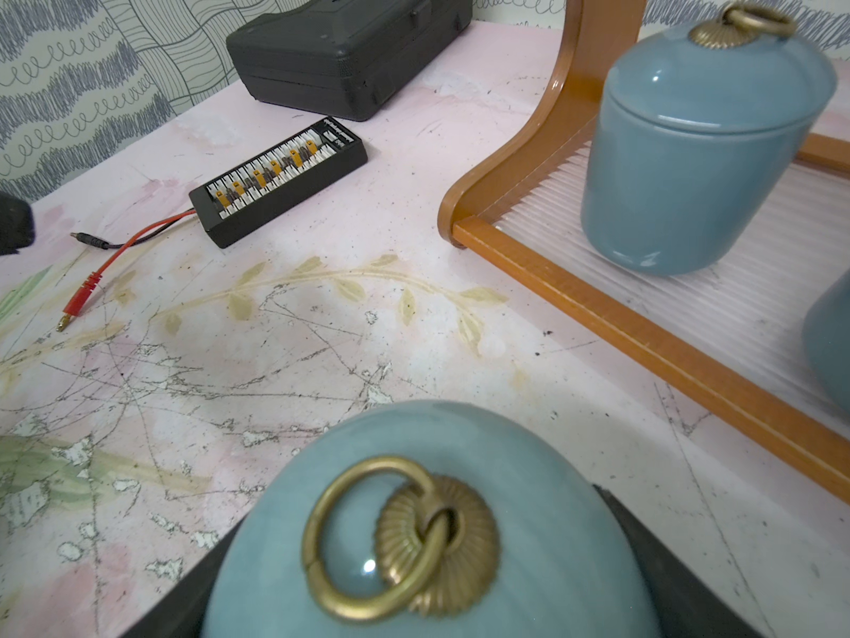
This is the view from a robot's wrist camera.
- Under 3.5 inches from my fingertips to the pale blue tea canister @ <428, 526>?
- Yes
